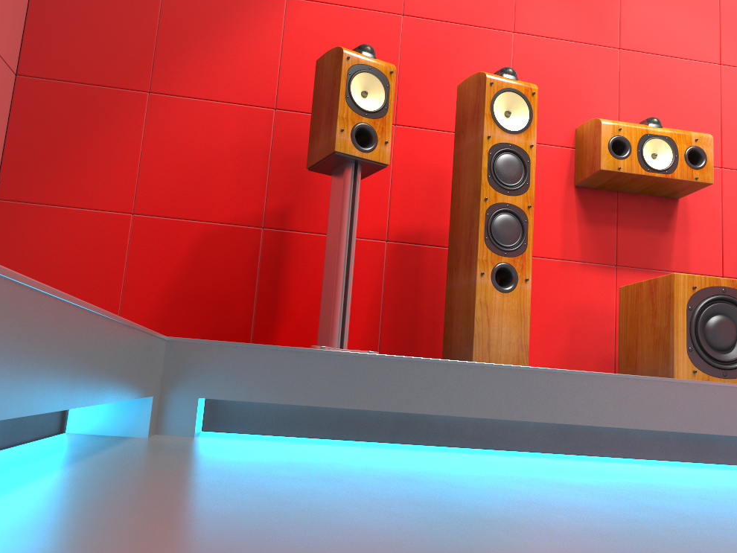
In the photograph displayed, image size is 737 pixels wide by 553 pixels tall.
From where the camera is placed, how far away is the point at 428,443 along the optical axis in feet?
6.56

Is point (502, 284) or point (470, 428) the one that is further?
point (502, 284)

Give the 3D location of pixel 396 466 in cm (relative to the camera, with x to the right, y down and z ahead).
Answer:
(6, 40, 141)

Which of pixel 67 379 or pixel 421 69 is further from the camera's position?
pixel 421 69

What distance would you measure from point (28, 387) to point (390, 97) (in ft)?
5.60

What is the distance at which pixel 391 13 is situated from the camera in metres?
2.85

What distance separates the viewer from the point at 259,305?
101 inches

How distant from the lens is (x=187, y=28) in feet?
8.84

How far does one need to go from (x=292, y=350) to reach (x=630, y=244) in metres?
1.75

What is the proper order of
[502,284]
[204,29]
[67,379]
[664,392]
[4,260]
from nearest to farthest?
[67,379] < [664,392] < [502,284] < [4,260] < [204,29]

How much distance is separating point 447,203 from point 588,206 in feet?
2.05

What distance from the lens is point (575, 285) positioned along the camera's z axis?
9.13ft

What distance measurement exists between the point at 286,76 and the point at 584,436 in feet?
5.90

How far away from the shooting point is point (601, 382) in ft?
6.24

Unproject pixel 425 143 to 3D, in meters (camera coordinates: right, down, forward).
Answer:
(0.24, -0.56, 2.78)

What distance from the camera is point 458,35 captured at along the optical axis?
113 inches

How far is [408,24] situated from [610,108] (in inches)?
38.2

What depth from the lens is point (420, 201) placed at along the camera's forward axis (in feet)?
8.98

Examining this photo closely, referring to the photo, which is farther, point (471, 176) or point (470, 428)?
point (471, 176)

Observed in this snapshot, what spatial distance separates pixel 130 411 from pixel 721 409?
1657 mm

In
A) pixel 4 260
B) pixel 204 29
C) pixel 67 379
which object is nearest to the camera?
pixel 67 379

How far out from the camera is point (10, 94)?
2.53 m

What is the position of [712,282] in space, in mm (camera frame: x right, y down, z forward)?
(1144, 20, 2200)
